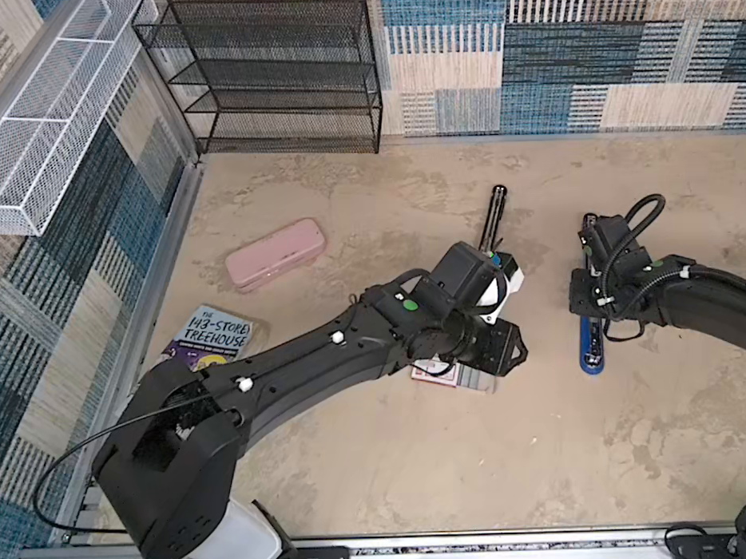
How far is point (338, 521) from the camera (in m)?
0.79
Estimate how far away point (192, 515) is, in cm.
44.1
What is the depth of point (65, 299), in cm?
86.4
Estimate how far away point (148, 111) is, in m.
1.12
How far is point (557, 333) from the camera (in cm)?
97.1
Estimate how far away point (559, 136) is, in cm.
128.4
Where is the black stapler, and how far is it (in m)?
(498, 194), 1.119 m
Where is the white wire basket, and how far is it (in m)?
(15, 178), 0.718 m
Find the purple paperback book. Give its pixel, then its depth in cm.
(210, 336), 93.5 cm
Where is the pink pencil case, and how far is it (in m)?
(249, 264), 1.018 m
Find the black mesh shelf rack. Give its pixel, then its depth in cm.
(255, 62), 112.5 cm
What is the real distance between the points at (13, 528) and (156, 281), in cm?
40.9
